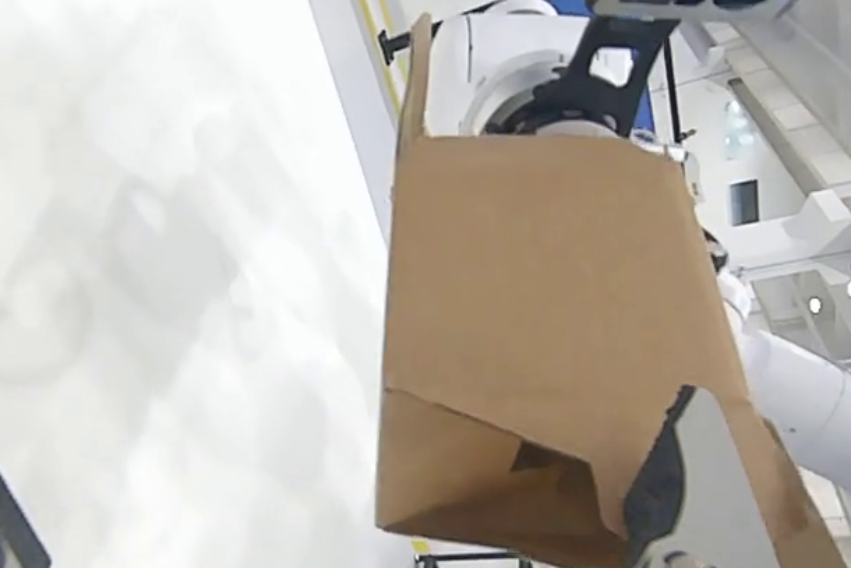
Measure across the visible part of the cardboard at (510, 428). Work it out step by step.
Real size ~ 10.0 cm
Edges: (377, 494), (726, 322)
Size in pixels = sqrt((726 - 377)**2 + (494 - 322)**2) = 389 px
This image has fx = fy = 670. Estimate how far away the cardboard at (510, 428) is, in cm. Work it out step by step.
Depth = focal length * real size / size in pixels = 670 * 10.0 / 389 = 17.2 cm
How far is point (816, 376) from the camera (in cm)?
55.5
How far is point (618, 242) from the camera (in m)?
0.167
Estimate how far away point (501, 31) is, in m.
0.346
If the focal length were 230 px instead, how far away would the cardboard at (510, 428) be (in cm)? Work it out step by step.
Depth = focal length * real size / size in pixels = 230 * 10.0 / 389 = 5.9 cm
